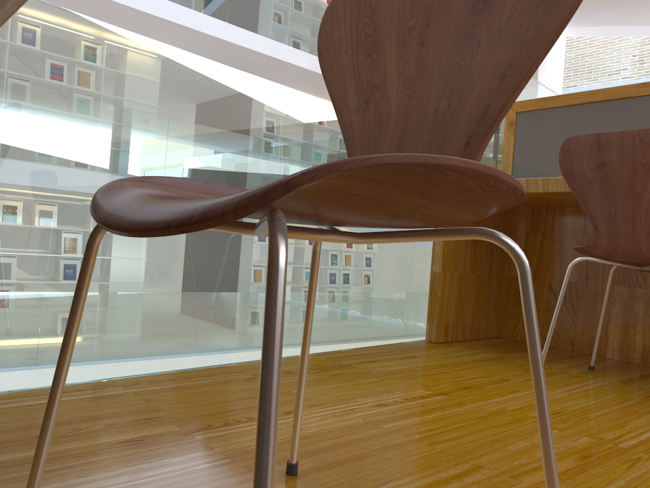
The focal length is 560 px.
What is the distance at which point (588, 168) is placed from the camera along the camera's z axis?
59.3 inches

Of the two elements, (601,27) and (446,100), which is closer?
(446,100)

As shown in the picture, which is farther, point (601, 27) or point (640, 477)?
point (601, 27)

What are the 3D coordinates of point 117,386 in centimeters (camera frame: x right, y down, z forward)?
(-44, 30, 120)

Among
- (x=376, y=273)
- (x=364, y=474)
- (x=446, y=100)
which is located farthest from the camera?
(x=376, y=273)

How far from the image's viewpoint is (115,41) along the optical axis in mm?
1210

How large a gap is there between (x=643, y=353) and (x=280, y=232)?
80.4 inches

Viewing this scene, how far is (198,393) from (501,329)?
1570 mm

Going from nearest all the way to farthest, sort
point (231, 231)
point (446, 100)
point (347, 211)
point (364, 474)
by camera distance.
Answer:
point (347, 211), point (231, 231), point (446, 100), point (364, 474)

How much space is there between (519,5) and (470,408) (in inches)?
36.1

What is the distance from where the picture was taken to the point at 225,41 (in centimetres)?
698

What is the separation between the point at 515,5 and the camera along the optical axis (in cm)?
57

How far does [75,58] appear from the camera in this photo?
1.15m

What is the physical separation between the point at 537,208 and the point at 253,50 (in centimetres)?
573

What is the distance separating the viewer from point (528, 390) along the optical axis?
1.46 metres

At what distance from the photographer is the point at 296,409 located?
2.60 feet

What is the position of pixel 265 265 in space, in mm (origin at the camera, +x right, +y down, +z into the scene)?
(-165, 59, 1550)

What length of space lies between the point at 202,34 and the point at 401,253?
5.71 m

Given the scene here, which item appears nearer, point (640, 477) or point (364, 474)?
point (364, 474)

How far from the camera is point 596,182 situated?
4.89 ft

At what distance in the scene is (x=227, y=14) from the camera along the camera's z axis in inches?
278

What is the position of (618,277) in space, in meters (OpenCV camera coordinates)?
(1.07, 0.12, 2.06)

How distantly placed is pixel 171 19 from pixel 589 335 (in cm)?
590
